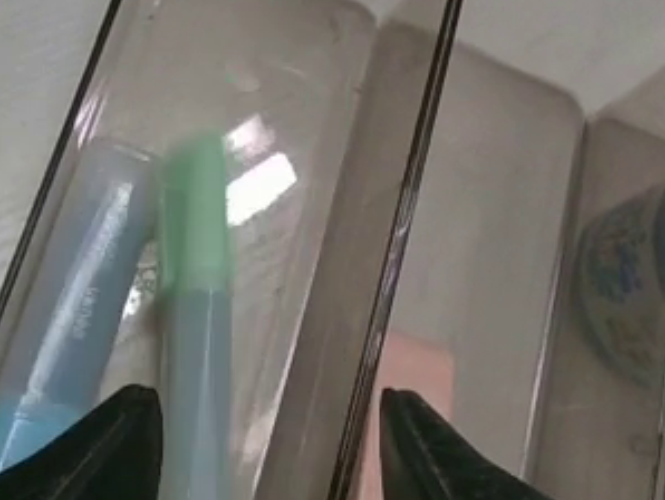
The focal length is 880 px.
Is there a blue highlighter in this image? Yes or no?
Yes
